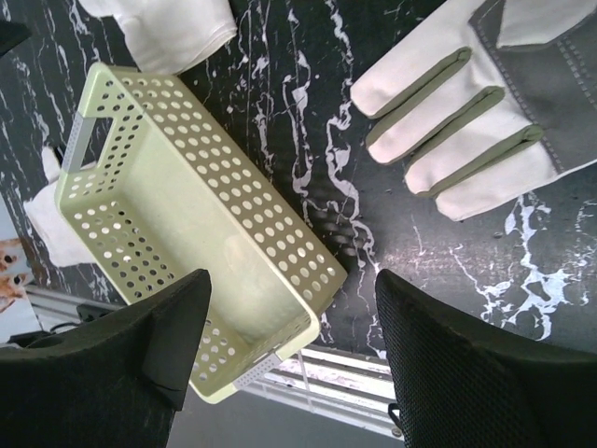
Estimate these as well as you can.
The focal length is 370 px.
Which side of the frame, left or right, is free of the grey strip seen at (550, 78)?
Left

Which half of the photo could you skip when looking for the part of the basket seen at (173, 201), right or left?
Right

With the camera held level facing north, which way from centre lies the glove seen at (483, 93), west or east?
East

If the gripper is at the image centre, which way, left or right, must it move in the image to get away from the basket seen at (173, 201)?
Right

